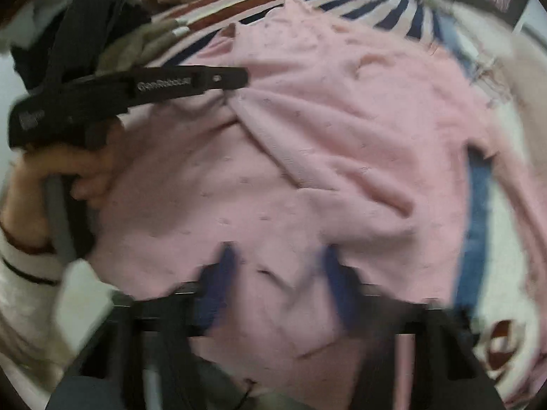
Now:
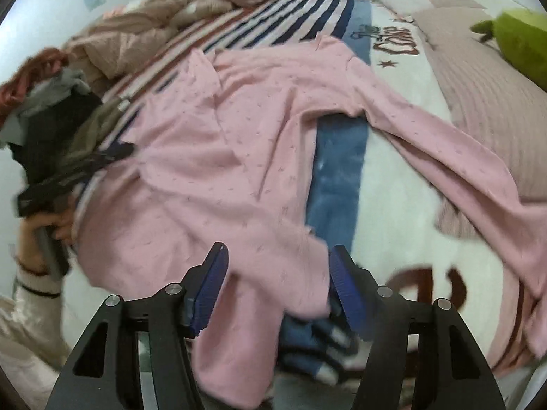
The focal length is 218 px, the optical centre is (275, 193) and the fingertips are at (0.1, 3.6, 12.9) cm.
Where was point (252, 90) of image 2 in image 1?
[386, 74]
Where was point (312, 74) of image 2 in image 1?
[445, 86]
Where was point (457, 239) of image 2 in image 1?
[529, 303]
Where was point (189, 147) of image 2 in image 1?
[335, 112]
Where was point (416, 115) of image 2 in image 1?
[527, 177]
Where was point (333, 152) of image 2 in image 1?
[472, 189]
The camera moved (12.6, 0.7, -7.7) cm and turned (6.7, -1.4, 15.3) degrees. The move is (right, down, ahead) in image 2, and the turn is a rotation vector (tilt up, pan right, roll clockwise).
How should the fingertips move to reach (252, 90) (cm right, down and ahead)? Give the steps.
Match in image 1: (386, 74)
Lens distortion: too large to triangulate
Estimated depth ≈ 28.2 cm
Right of the camera ≈ -3.2 cm
Down from the camera ≈ -14.6 cm
Offset = (right, down, depth) - fingertips = (-3.2, -14.6, 28.2) - (0.1, 3.6, 12.9) = (-3.3, -18.2, 15.3) cm
Would the fingertips close on that exact spot? no
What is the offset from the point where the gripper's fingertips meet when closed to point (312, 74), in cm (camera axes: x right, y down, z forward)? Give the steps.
Match in image 1: (445, 86)
Lens distortion: too large to triangulate
Estimated depth ≈ 27.5 cm
Right of the camera ≈ 5.4 cm
Down from the camera ≈ -17.1 cm
Offset = (right, down, depth) - fingertips = (5.4, -17.1, 27.5) - (0.1, 3.6, 12.9) = (5.3, -20.7, 14.6) cm
Would the fingertips close on that exact spot? no
